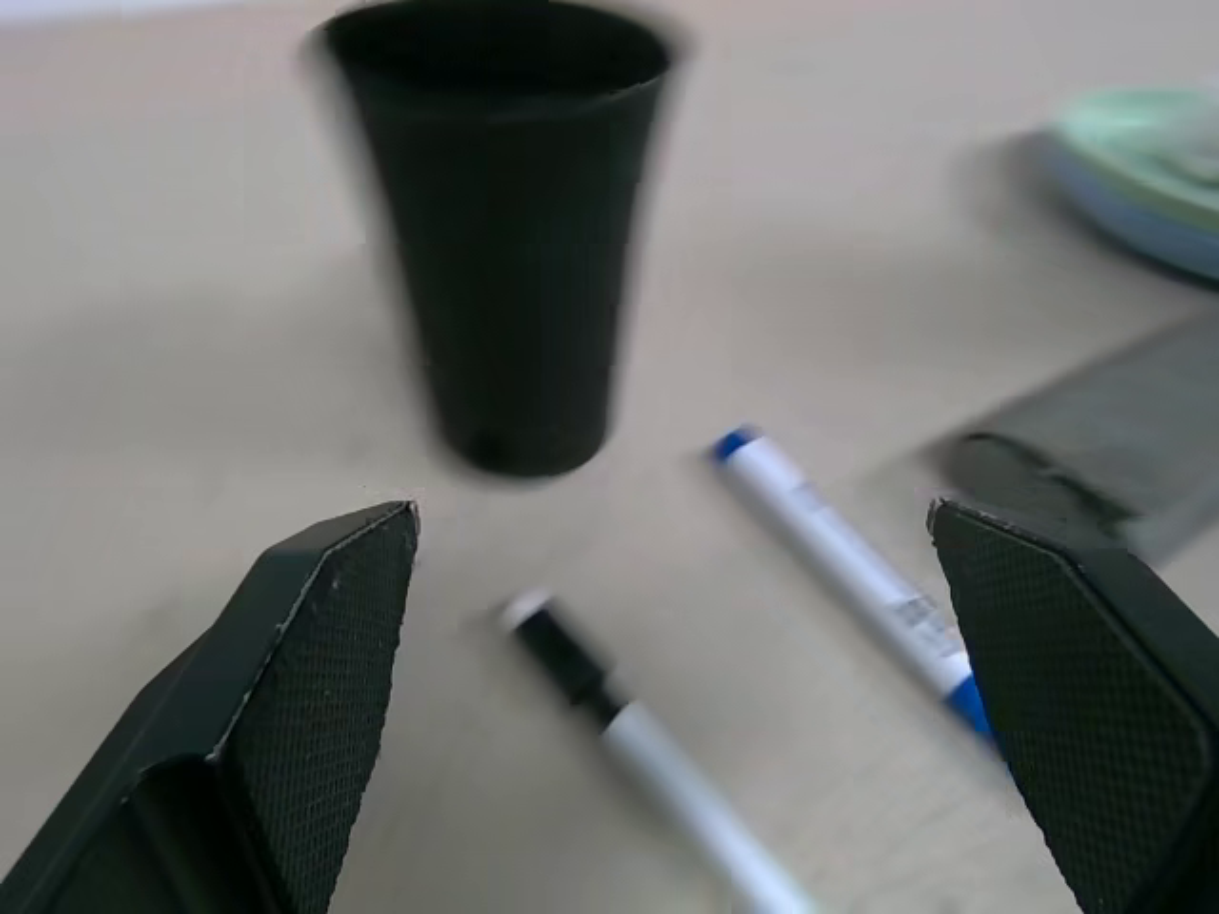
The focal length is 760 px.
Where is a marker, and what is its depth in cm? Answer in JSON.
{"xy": [637, 741], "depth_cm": 16.1}
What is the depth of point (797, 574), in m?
0.200
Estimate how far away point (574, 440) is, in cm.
21.0
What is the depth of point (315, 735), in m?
0.070
